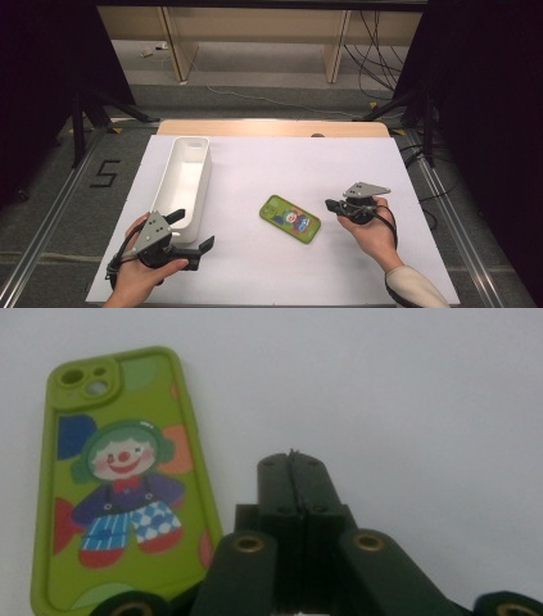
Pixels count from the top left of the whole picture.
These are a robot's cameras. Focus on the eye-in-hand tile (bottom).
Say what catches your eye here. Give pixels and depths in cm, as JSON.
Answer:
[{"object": "phone", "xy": [121, 485], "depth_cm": 16.2}]

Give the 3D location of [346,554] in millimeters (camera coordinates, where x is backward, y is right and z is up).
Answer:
(-69, 14, -17)

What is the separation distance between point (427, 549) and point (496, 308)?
201mm

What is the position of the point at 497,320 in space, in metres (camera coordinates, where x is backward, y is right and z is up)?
(-0.258, 0.156, 0.098)

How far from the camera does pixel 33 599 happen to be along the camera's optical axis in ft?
0.427

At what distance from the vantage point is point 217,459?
18.9 cm

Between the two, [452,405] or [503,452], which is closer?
[503,452]

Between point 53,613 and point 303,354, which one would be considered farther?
point 303,354

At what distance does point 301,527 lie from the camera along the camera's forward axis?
7.9 cm

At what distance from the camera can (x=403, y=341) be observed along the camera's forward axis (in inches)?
9.69

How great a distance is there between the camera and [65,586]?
135 millimetres

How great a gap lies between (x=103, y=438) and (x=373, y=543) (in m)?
0.149

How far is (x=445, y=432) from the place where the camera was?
202 millimetres

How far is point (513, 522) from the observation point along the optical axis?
169mm

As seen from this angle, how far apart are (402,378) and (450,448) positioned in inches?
2.20

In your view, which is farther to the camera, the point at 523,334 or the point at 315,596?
the point at 523,334

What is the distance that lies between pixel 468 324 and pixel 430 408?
0.295 ft

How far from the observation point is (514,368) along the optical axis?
0.232 meters
